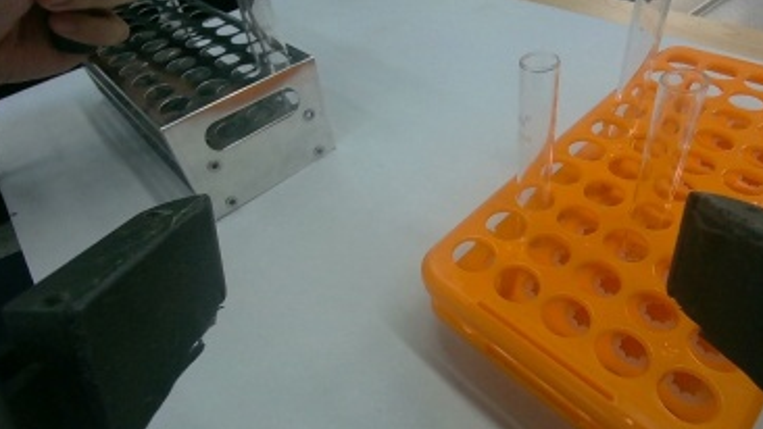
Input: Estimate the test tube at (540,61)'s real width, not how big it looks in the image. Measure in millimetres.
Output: 14 mm
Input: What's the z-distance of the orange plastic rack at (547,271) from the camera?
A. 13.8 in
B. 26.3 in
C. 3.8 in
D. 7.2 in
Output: D
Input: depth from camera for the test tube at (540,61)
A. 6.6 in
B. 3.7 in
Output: A
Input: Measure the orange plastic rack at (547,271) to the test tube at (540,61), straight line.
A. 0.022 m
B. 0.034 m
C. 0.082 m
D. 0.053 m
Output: C
